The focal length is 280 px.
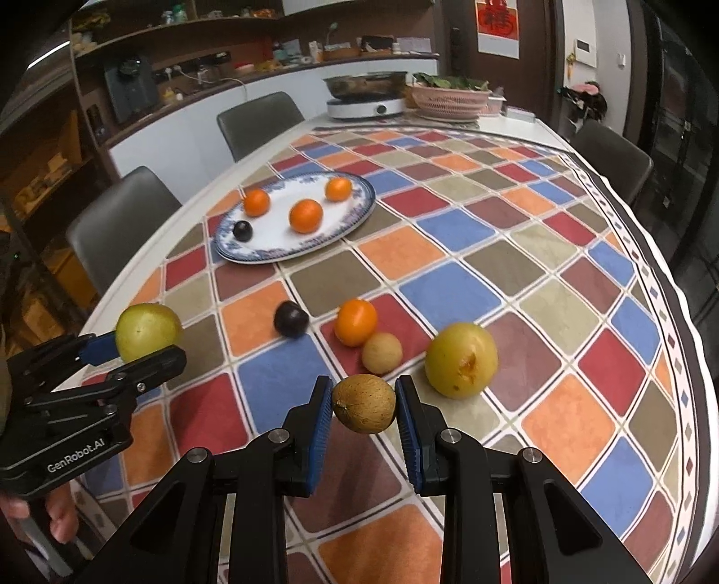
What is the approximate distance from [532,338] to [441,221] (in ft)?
0.553

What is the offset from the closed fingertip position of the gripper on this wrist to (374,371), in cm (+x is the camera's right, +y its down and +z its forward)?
(0.6, 0.5, 5.4)

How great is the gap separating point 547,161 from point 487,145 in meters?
0.135

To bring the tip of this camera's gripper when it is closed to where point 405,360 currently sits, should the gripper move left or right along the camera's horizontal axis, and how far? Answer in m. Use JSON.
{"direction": "right", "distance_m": 0.028}

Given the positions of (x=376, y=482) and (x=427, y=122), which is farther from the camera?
(x=427, y=122)

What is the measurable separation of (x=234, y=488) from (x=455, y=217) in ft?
1.054

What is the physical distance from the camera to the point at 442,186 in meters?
0.352

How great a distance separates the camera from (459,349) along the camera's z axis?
147 mm

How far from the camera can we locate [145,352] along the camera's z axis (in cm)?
11.7

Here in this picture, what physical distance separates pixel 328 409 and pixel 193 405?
0.501 feet

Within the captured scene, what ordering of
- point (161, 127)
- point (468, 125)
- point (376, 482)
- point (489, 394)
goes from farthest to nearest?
1. point (161, 127)
2. point (468, 125)
3. point (489, 394)
4. point (376, 482)

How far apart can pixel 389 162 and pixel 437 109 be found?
0.352 metres

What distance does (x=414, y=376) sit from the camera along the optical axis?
185 mm

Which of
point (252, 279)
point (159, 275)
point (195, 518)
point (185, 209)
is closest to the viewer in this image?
point (195, 518)

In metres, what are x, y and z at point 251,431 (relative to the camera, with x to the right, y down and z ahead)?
(-0.079, 0.085, 0.170)

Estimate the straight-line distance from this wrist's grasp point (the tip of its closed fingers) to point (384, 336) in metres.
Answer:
0.058

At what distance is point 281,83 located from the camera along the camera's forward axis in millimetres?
1172

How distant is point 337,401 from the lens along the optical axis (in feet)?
0.348

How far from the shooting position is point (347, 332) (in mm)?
192

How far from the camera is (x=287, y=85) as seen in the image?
1219 mm

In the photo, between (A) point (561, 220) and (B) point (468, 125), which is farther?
(B) point (468, 125)

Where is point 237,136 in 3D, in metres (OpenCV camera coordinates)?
(-0.414, -0.566, 0.709)

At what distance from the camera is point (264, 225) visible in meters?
0.331

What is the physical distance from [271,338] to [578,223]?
40.4cm

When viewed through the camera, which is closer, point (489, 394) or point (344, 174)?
point (489, 394)

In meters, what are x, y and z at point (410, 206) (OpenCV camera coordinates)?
(0.057, -0.126, 0.322)

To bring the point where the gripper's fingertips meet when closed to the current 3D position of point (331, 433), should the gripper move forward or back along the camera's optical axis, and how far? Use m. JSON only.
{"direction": "forward", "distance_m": 0.037}
